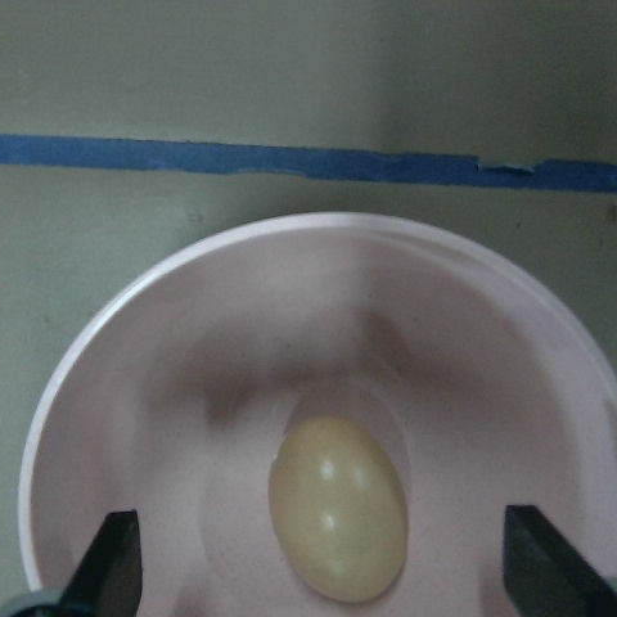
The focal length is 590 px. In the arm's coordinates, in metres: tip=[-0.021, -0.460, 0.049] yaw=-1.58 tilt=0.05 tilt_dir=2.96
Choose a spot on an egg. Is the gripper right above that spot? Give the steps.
Egg: pixel (334, 491)
Going straight down, the gripper lands at: (312, 490)
Offset right in the image: about 0.007 m
Offset up in the image: about 0.000 m
Image right, in the arm's axes = (cos(yaw), sin(yaw)) = (cos(-1.58), sin(-1.58)) = (-0.009, -1.000)
Image up, in the arm's axes = (-sin(yaw), cos(yaw)) = (1.000, -0.009)
Move = offset right * image right + offset up * image up = 0.007 * (-0.009, -1.000) + 0.000 * (1.000, -0.009) = (0.000, -0.007) m
New position = tip + move = (-0.021, -0.460) + (0.000, -0.007) = (-0.021, -0.467) m
Length of the move = sqrt(0.000^2 + (-0.007)^2) = 0.007 m
Lined up (within 0.02 m)? 0.007 < 0.02, so yes
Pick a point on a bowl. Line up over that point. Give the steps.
Bowl: pixel (388, 324)
Going straight down, the gripper lands at: (312, 490)
Offset right in the image: about 0.027 m
Offset up in the image: about 0.047 m
Image right, in the arm's axes = (cos(yaw), sin(yaw)) = (cos(-1.58), sin(-1.58)) = (-0.009, -1.000)
Image up, in the arm's axes = (-sin(yaw), cos(yaw)) = (1.000, -0.009)
Move = offset right * image right + offset up * image up = 0.027 * (-0.009, -1.000) + 0.047 * (1.000, -0.009) = (0.047, -0.027) m
New position = tip + move = (-0.021, -0.460) + (0.047, -0.027) = (0.026, -0.487) m
Length of the move = sqrt(0.047^2 + (-0.027)^2) = 0.054 m
Lined up before moving (within 0.02 m)? 0.054 >= 0.02, so no
